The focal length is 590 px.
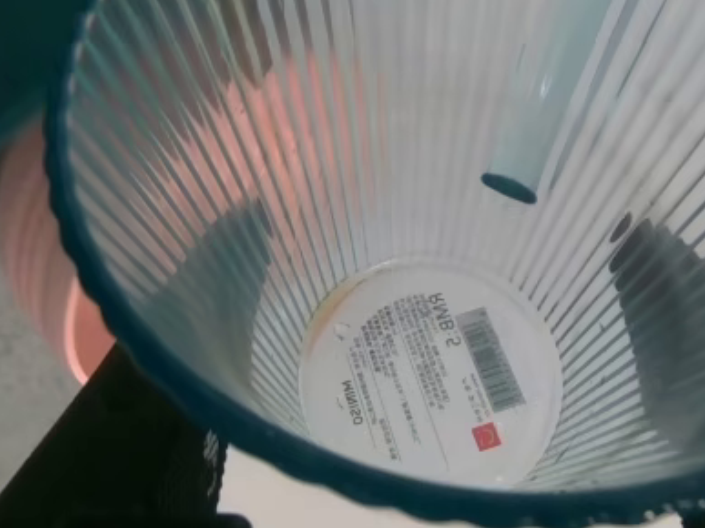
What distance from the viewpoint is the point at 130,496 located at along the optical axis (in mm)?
73

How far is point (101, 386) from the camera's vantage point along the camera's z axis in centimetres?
8.5

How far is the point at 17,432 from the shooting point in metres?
0.33

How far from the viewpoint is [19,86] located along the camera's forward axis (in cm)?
11.9

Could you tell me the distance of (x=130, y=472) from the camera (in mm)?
75

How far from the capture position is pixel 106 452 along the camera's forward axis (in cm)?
7.7

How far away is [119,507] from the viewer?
0.07m

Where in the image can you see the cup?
(501, 239)

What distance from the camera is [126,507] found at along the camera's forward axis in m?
0.07
